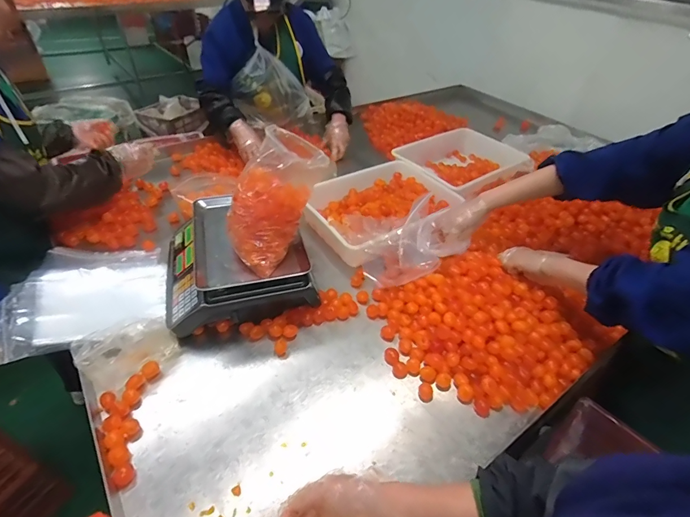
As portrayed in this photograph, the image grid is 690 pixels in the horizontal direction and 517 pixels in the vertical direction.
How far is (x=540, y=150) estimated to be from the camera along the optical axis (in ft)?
4.856

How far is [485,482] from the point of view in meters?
0.426

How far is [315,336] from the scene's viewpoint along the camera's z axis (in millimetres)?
821

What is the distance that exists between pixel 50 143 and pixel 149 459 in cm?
99.0

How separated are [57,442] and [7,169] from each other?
1414 millimetres

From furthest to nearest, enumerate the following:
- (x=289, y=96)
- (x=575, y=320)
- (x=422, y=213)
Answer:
(x=289, y=96) > (x=422, y=213) > (x=575, y=320)

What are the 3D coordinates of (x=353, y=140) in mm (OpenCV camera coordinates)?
(34, -491, 1553)

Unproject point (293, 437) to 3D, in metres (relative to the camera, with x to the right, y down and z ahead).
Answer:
(-0.090, 0.316, 0.661)

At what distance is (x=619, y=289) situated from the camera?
2.098 ft

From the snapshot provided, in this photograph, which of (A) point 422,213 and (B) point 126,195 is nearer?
(A) point 422,213

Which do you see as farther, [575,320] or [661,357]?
[575,320]

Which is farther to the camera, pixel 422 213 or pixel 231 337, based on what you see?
pixel 422 213

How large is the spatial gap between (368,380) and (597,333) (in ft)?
1.732

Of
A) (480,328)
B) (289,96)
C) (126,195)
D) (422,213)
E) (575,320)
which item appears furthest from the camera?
(289,96)

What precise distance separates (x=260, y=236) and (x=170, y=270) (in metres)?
0.299

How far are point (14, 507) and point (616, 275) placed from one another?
5.506ft

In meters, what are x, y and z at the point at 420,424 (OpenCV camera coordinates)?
(0.141, 0.311, 0.701)

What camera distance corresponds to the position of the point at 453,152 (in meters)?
1.470

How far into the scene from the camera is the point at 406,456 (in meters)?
0.657

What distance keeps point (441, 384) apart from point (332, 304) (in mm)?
294

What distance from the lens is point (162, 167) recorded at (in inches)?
52.33

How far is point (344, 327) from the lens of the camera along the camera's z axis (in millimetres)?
854

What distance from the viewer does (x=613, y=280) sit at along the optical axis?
2.105ft
